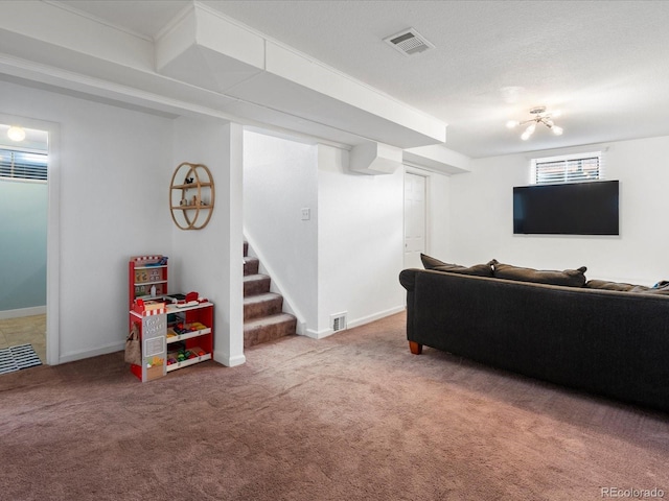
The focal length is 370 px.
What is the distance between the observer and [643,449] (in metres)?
1.99

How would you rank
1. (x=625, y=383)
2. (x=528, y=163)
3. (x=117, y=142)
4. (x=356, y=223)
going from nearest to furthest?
(x=625, y=383) < (x=117, y=142) < (x=356, y=223) < (x=528, y=163)

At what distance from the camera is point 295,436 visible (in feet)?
6.93

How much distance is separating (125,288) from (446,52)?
3.39 metres

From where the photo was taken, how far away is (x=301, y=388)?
273 centimetres

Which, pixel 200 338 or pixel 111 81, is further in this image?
pixel 200 338

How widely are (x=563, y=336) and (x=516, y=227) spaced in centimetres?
354

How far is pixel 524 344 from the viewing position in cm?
274

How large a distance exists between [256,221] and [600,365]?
364 cm

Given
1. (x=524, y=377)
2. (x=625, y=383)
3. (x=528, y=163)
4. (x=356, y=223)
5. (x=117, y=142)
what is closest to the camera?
(x=625, y=383)

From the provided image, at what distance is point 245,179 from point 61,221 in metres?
2.10

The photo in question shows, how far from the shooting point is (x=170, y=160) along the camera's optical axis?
384cm

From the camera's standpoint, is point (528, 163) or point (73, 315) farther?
point (528, 163)

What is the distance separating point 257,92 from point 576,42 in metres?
2.05

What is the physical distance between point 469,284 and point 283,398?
5.55ft

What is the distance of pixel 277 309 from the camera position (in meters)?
4.25

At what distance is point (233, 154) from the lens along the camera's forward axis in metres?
3.13

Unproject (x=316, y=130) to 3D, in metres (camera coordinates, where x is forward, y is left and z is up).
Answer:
(3.54, 0.17, 1.13)

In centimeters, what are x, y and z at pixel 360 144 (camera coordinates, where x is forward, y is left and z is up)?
(411, -28, 117)

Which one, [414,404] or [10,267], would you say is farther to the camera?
[10,267]

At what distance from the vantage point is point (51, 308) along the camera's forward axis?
10.2 feet

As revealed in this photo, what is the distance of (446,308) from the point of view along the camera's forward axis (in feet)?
10.4

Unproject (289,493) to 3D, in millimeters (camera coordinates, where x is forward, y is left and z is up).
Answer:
(1673, 203, -1086)
